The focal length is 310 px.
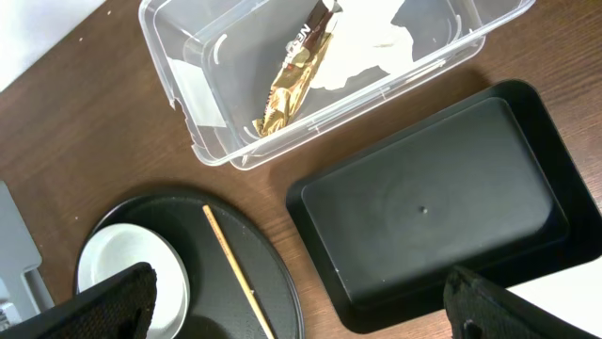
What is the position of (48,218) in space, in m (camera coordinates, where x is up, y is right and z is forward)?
(-0.082, -0.406, 0.491)

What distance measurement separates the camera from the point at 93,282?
1.512 ft

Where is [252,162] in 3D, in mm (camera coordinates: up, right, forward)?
(8, -59, 393)

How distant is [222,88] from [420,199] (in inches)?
10.98

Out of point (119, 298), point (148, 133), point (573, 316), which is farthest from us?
point (148, 133)

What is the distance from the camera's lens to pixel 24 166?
1.630 feet

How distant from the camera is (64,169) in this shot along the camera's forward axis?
0.48 meters

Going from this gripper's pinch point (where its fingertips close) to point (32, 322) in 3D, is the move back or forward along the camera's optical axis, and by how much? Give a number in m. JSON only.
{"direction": "back", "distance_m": 0.035}

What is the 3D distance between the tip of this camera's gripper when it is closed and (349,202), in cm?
27.9

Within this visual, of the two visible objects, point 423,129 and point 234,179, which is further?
point 234,179

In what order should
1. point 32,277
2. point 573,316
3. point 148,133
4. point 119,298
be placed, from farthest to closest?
point 32,277, point 148,133, point 573,316, point 119,298

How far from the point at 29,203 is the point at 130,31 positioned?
33.2cm

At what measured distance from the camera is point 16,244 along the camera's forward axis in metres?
0.48

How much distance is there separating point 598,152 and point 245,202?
15.24 inches

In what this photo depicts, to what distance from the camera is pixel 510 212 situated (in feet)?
1.06

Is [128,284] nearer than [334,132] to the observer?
Yes

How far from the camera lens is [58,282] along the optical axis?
491 mm

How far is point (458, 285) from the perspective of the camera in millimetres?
87

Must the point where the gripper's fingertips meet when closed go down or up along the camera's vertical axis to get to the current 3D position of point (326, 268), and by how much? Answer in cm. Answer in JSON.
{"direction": "down", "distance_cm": 8.6}

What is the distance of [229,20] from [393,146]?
0.841 feet

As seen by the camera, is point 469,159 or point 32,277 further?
point 32,277

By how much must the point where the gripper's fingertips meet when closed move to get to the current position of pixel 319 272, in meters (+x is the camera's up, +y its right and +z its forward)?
(-0.086, 0.025, 0.259)

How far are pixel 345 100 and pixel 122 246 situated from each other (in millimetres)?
387

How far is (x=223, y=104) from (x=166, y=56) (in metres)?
0.09

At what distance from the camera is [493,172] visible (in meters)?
0.33

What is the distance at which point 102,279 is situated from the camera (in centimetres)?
46.1

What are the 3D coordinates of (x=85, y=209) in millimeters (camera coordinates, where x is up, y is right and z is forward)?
(-64, -332, 471)
